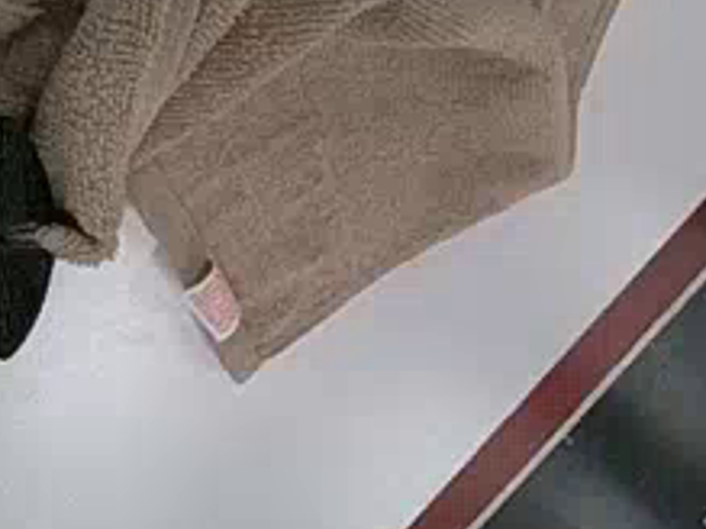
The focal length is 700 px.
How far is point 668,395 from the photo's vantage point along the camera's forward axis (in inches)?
139.33

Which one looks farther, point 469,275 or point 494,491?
point 494,491

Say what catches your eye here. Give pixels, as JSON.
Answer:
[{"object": "white label", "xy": [214, 301]}]

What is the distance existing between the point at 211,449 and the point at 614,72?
0.908 ft

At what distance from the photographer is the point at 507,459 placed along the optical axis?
9.126 ft

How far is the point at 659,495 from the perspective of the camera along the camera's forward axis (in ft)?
14.968

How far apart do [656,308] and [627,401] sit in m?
0.603

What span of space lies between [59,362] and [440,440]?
0.265m

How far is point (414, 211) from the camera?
338 mm

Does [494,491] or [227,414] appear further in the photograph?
[494,491]

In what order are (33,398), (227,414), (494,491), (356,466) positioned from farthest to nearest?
(494,491)
(356,466)
(227,414)
(33,398)

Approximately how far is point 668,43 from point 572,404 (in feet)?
8.739

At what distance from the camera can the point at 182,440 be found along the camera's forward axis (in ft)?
1.054

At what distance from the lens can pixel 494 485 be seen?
9.293ft

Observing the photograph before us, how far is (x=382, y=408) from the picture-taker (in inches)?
15.83

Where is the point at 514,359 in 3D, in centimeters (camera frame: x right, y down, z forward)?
(10.1, 6.0, 45.9)

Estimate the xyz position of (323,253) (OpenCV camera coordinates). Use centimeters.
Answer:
(-1.4, -0.5, 31.9)

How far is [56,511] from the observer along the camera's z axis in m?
0.299
